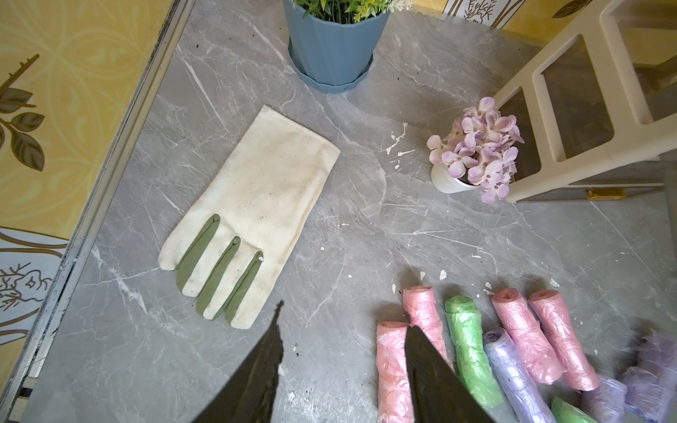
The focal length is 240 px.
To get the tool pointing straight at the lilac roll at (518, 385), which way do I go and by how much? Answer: Adjust 20.6 centimeters to the right and 21.0 centimeters down.
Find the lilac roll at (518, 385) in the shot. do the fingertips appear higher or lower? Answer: In the shot, the fingertips appear higher than the lilac roll at (518, 385).
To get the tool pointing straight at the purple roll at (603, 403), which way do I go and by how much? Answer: Adjust 30.8 centimeters to the right and 23.2 centimeters down.
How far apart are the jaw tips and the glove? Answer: My estimate: 24.5 centimeters.
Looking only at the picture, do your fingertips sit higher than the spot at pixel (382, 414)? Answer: Yes.
